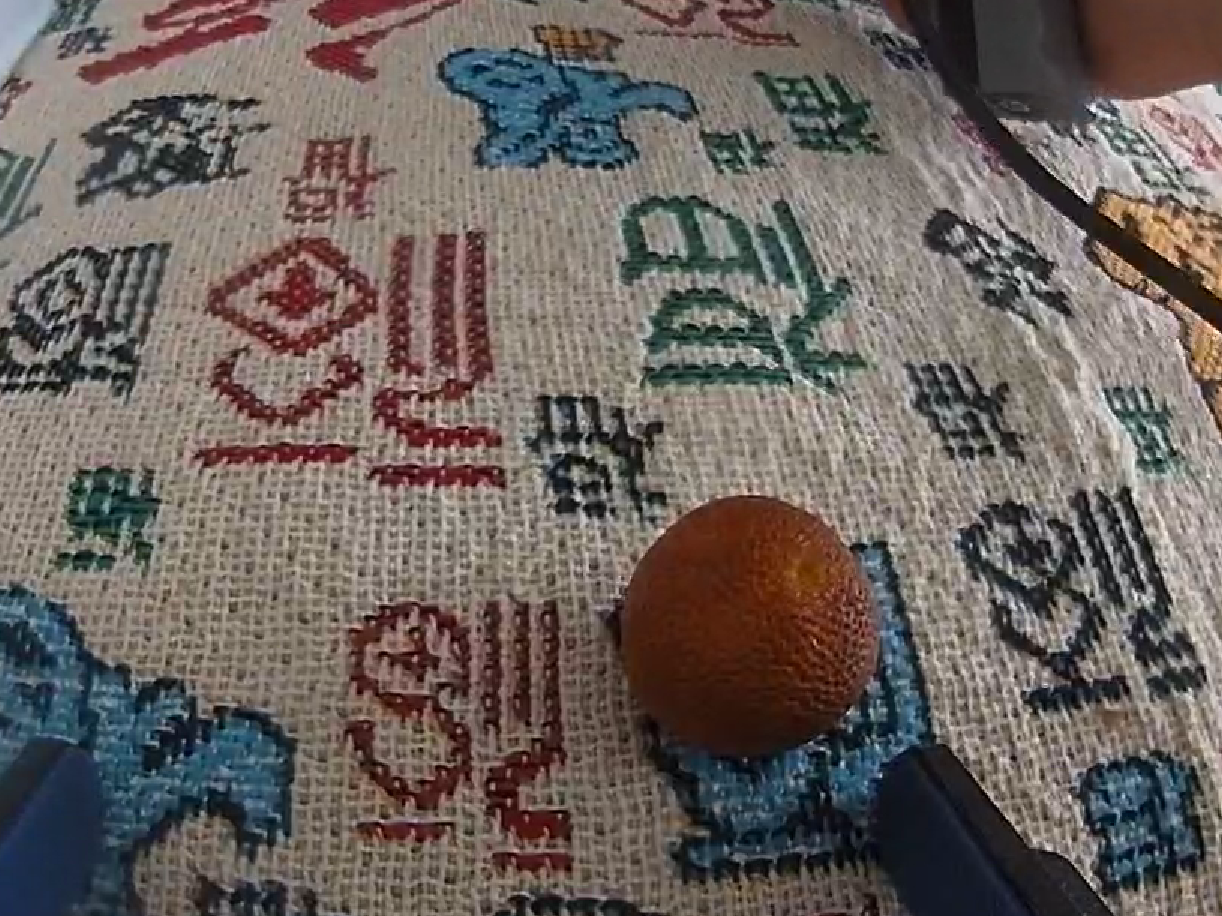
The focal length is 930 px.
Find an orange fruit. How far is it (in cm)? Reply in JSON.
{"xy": [748, 625], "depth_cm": 9.7}
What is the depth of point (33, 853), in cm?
8.6
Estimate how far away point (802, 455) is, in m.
0.143
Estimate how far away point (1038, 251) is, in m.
0.179
